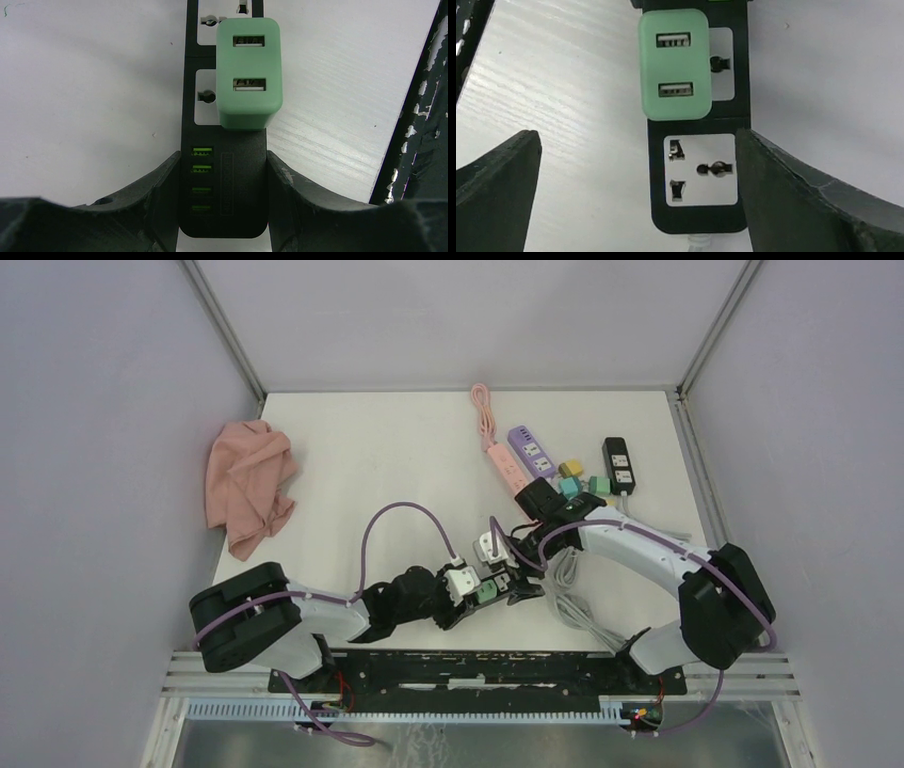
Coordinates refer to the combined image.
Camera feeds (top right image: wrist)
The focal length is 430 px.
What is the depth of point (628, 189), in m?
0.235
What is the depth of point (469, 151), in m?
0.239
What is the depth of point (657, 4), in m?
0.199
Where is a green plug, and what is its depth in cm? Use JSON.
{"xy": [674, 64], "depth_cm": 15.4}
